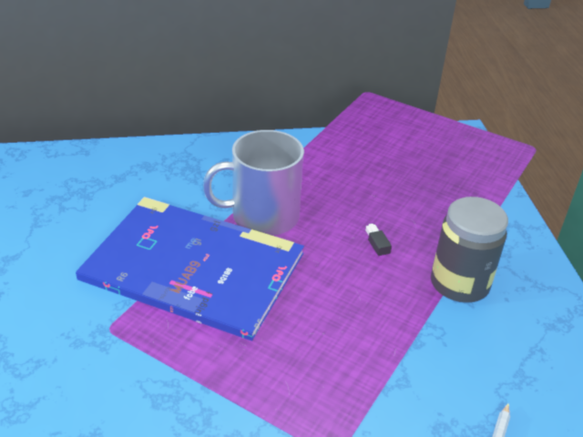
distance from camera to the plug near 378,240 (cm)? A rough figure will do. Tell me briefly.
Roughly 89 centimeters from the viewpoint.

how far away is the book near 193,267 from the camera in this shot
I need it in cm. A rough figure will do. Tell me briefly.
Approximately 85 centimeters.

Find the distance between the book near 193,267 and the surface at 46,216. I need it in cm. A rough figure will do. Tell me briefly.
About 22 centimeters.

